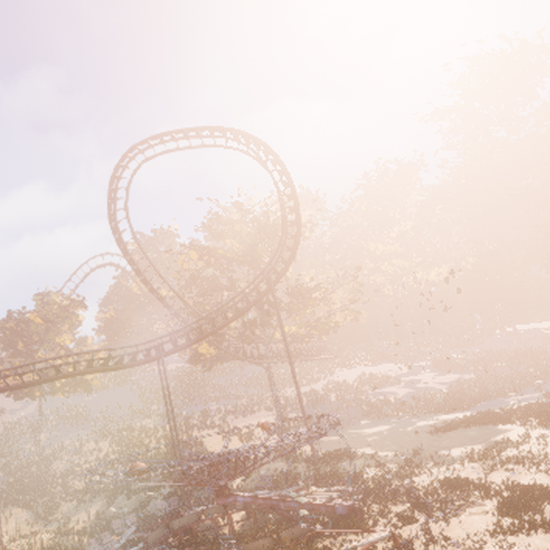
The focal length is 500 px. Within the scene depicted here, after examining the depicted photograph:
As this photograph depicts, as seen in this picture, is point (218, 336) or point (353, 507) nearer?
point (353, 507)

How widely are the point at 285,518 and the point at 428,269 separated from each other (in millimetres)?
63034

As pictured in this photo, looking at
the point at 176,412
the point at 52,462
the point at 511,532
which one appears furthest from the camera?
the point at 176,412

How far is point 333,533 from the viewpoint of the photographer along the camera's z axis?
17.9 metres

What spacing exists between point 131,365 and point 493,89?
208 ft

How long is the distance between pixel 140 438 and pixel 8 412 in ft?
94.2

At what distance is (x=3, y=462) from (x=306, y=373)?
36.8 m

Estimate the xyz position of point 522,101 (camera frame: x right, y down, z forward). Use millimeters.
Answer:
(31030, -22224, 69650)

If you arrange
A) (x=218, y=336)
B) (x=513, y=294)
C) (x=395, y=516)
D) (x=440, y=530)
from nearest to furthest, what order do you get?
(x=440, y=530), (x=395, y=516), (x=218, y=336), (x=513, y=294)

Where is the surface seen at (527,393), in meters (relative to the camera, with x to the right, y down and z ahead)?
(19.71, 9.58, 43.36)

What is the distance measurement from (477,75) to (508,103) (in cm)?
566

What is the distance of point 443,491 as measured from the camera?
2176 cm

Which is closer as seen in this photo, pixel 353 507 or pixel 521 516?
pixel 521 516

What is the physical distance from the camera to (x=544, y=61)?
7078cm

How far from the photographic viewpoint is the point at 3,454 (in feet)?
155

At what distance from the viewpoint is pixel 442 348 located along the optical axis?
71.0 m

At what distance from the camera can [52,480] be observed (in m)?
37.6

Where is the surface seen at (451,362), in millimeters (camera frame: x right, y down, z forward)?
(18476, 9574, 57332)

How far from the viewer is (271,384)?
42.2 metres

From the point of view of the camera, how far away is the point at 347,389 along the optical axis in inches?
2184

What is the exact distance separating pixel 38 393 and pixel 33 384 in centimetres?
1849

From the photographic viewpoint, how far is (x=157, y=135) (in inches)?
1316

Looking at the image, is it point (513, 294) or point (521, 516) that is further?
point (513, 294)
